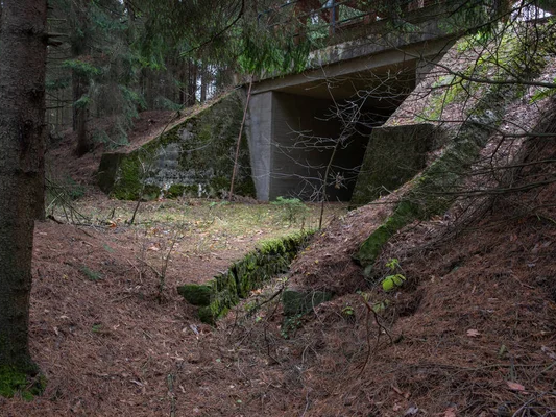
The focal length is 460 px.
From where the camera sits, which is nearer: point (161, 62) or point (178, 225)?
point (161, 62)

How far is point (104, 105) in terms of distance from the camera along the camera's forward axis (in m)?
12.7

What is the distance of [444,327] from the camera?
341 centimetres

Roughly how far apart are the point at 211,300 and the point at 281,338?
1029mm

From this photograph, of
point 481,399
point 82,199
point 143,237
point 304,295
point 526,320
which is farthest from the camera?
point 82,199

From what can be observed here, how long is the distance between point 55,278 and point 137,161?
8529 millimetres

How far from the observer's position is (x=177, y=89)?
687 inches

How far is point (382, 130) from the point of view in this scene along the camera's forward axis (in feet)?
25.9

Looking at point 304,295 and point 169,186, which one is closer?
point 304,295

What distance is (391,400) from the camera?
2.88 m

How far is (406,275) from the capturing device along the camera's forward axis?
4657mm

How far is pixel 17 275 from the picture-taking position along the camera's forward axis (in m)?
2.89

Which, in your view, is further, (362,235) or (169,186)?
(169,186)

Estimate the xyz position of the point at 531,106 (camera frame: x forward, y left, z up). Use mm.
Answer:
(6589, -3670, 1472)

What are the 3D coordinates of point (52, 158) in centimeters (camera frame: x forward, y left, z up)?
(1529, 753, 165)

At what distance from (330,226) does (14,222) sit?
466cm

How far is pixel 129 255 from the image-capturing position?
5.87 meters

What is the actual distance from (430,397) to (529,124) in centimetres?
437

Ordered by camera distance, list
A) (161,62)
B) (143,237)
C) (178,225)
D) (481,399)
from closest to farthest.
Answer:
(481,399) < (161,62) < (143,237) < (178,225)

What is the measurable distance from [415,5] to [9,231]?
4601mm

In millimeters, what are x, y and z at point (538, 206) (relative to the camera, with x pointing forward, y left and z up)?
(3763, -2157, 13)

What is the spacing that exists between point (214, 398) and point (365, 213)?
3616 mm

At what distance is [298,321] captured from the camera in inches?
197
